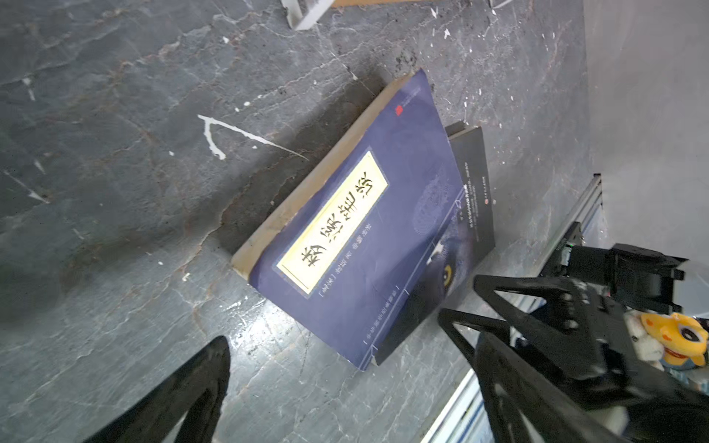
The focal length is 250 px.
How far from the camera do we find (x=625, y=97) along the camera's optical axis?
552mm

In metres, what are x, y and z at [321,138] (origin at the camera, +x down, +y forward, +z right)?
(-0.050, 0.183, -0.024)

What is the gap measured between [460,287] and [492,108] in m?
0.215

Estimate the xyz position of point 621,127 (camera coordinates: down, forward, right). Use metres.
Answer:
(-0.185, 0.576, 0.624)

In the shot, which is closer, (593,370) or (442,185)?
(593,370)

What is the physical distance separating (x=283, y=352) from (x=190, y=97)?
162 millimetres

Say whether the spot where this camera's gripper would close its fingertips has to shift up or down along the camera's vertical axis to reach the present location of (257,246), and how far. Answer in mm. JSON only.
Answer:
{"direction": "up", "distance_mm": 33}

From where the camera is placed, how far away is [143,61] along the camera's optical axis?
0.124 metres

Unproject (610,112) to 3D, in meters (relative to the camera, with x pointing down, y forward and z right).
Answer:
(-0.217, 0.578, 0.601)

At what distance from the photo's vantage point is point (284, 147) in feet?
0.550

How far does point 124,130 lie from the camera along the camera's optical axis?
0.398ft

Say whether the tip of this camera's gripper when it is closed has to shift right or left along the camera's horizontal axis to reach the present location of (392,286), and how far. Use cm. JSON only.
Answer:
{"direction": "right", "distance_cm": 3.1}

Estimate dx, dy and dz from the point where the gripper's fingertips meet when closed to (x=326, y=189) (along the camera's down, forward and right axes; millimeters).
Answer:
(-64, 59, -17)

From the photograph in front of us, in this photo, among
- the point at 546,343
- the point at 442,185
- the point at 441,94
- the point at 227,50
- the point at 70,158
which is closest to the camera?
the point at 70,158

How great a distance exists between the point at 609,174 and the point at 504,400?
0.825 meters

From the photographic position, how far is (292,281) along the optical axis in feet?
0.476

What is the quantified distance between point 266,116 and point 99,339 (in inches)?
5.51

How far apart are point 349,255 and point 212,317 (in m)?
0.090

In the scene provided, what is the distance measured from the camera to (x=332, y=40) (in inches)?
7.18

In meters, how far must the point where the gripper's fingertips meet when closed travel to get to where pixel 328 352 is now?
0.116

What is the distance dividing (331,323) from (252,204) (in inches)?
3.53

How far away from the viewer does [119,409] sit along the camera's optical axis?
126mm

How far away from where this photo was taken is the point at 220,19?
14.2 centimetres

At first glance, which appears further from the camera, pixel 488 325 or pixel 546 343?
pixel 488 325

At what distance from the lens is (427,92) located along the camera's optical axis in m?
0.196

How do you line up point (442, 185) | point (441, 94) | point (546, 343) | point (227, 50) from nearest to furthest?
point (227, 50) < point (546, 343) < point (442, 185) < point (441, 94)

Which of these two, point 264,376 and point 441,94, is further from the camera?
point 441,94
